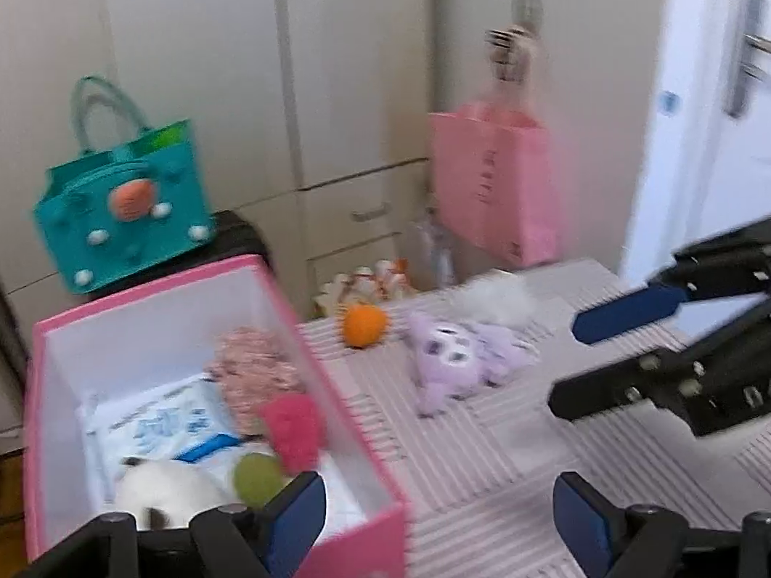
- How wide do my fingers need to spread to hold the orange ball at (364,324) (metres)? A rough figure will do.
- 0.05 metres or so.
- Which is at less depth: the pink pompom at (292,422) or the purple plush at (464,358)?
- The nearer one is the pink pompom.
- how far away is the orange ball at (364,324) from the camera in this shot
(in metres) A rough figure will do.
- 0.51 metres.
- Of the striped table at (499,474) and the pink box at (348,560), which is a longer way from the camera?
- It would be the striped table.
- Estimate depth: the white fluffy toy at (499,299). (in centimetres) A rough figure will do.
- About 52 centimetres.
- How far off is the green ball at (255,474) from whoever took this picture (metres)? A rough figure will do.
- Close to 0.36 metres.
